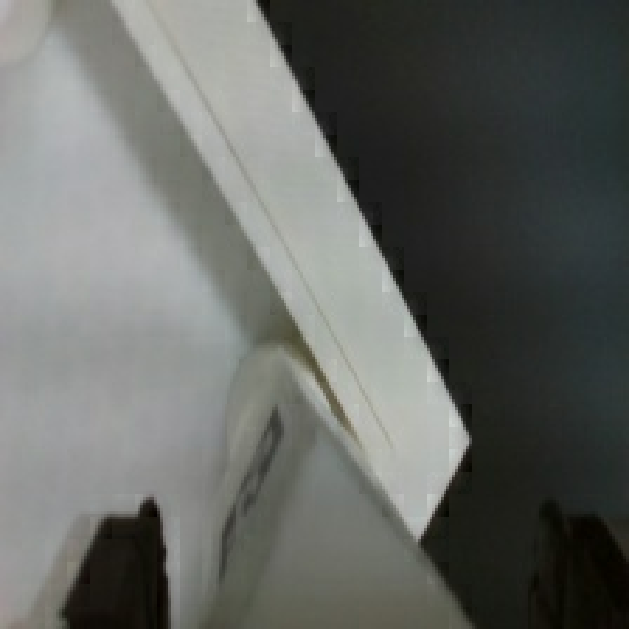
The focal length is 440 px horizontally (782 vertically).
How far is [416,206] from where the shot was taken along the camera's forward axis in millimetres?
168

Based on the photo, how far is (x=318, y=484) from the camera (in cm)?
6.1

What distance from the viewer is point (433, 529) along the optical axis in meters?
0.185

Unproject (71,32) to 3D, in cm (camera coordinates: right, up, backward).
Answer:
(-7.5, 4.7, -13.4)

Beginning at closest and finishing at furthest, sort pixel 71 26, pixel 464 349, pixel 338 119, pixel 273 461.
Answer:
pixel 273 461 < pixel 71 26 < pixel 338 119 < pixel 464 349

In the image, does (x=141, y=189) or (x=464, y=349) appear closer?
(x=141, y=189)

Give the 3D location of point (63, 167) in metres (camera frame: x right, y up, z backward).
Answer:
(-0.079, 0.025, -0.137)

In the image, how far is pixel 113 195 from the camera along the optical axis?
0.465ft

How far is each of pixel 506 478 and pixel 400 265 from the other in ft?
0.244

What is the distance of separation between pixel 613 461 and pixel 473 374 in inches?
3.17

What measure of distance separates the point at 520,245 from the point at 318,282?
0.096 m

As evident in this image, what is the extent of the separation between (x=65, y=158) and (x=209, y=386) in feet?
0.197

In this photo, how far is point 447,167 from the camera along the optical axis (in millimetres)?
169

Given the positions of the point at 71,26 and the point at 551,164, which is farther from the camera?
the point at 551,164

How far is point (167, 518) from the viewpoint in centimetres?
15.7

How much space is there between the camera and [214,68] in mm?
119

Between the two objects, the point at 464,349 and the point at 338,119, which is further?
the point at 464,349

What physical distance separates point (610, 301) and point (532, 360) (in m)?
0.041

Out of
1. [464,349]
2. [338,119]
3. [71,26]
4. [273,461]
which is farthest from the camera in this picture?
[464,349]

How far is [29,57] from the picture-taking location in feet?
0.433

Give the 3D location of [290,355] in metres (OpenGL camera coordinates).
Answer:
(-0.010, -0.009, -0.148)

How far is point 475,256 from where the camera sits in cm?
17.6

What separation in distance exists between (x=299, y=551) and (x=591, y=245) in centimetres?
17.7
